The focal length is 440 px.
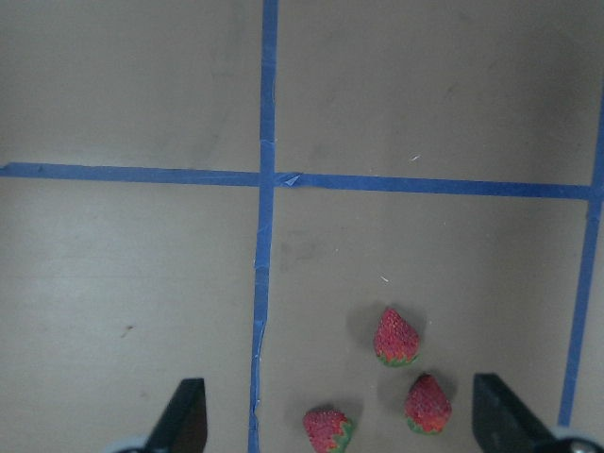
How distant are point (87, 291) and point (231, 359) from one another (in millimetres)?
111

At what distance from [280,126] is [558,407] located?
0.29 m

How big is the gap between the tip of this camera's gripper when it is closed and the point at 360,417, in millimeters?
189

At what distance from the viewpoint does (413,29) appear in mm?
290

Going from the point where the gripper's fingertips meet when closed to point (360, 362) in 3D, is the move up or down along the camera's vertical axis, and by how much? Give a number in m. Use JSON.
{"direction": "down", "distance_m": 0.041}

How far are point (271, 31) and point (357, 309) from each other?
198mm

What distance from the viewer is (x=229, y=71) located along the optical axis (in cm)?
28.8

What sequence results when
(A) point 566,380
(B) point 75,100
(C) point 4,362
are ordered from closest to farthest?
(B) point 75,100
(C) point 4,362
(A) point 566,380

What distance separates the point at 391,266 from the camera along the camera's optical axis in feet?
1.02

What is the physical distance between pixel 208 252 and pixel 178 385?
0.10 metres

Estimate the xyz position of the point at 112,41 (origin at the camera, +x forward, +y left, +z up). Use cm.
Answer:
(28.3, 12.3, 12.1)

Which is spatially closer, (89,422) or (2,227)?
(2,227)

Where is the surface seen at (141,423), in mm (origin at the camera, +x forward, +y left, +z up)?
(318, 118, -142)

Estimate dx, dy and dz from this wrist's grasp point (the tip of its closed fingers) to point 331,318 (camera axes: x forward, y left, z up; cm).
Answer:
(15.5, -0.8, -0.7)

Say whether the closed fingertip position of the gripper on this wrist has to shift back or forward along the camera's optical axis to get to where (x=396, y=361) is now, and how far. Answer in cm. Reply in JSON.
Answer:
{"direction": "forward", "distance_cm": 13.4}

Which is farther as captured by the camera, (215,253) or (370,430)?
(370,430)

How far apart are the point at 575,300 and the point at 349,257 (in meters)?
0.17

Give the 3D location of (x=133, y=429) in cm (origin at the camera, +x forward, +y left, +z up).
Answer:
(31.9, 12.4, -14.7)

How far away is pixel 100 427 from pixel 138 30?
0.913 feet

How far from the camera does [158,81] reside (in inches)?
11.31

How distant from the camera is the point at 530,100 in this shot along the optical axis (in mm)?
299

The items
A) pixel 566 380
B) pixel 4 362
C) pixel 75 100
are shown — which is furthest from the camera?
pixel 566 380

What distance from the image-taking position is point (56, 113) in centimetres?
28.7

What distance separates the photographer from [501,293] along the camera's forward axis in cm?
31.8

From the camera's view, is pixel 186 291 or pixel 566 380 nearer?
pixel 186 291

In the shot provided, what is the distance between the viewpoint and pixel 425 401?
0.30m

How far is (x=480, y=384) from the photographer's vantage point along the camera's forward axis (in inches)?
5.47
